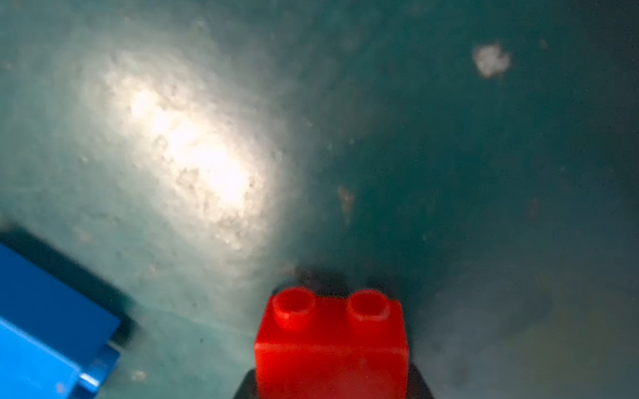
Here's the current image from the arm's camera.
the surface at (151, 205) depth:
0.09 m
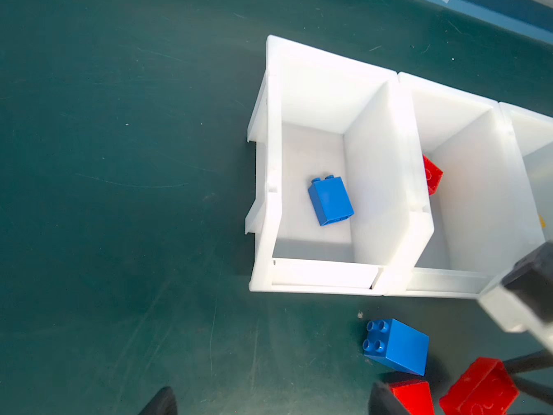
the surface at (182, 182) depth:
0.25 m
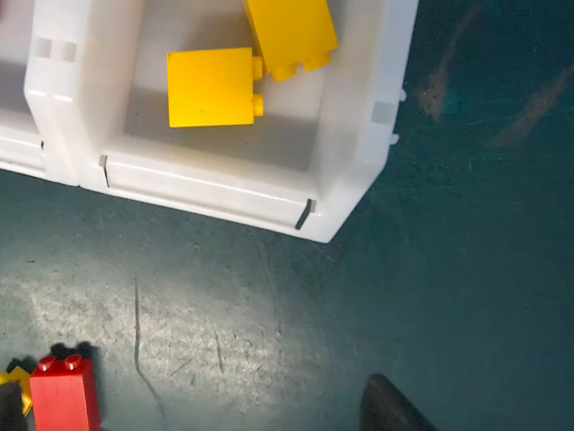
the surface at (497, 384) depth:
0.27 m
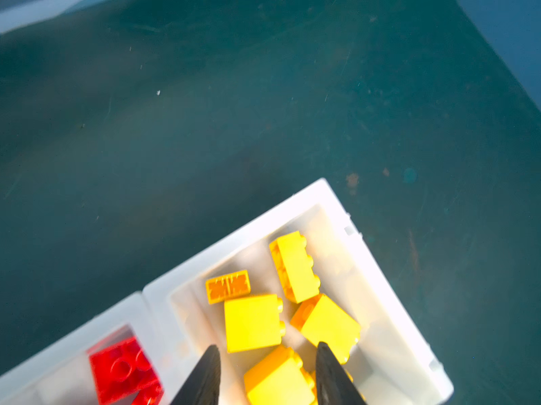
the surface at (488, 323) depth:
0.22 m
